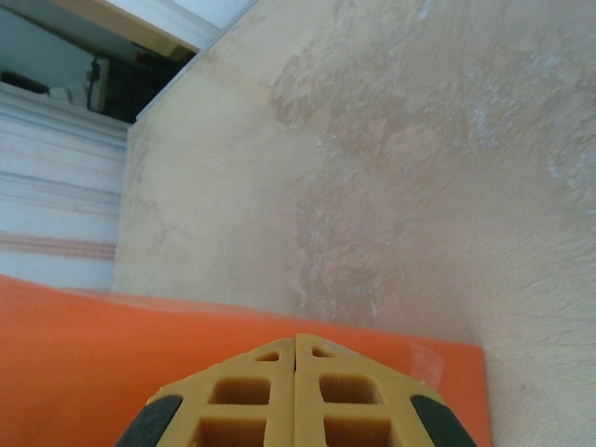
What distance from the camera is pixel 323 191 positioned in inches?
12.16

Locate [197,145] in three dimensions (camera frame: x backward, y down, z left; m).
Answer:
(-0.496, -0.102, 0.133)

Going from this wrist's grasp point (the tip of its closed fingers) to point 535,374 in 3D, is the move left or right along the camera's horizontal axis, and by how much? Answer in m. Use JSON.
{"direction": "right", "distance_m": 0.119}

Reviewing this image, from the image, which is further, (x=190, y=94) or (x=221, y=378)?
(x=190, y=94)

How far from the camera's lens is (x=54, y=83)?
2784 mm

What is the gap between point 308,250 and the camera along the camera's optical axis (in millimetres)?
311

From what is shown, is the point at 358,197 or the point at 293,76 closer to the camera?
the point at 358,197

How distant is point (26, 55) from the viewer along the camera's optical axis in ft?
8.589

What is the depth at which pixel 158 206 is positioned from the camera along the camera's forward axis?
1.851 feet

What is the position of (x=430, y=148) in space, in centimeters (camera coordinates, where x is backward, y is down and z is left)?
(-24.2, -4.8, -8.9)

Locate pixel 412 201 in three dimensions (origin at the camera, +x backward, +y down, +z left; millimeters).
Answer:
(-246, -13, -78)

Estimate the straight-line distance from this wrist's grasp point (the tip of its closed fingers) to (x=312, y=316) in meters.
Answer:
0.207

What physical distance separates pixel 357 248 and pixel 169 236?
1.081 feet

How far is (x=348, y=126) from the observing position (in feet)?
0.981

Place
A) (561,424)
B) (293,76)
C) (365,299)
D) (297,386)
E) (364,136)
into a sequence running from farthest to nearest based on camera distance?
(293,76) → (364,136) → (365,299) → (561,424) → (297,386)

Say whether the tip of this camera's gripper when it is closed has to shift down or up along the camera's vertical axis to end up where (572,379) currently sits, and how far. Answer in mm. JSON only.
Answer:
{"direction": "down", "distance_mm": 40}

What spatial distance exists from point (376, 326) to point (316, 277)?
2.64 inches

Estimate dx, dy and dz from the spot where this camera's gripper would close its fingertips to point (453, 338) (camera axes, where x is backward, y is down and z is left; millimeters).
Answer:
(-118, 34, -91)

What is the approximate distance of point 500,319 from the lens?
196 mm

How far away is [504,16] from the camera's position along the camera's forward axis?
0.220m

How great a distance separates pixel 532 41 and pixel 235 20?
0.379 meters

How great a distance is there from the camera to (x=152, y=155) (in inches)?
24.40

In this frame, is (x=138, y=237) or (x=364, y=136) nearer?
(x=364, y=136)

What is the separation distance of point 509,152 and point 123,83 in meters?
3.021

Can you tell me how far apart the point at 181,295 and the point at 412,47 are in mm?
376

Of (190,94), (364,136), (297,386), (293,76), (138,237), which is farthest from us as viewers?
(138,237)

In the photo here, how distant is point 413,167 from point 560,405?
6.01 inches
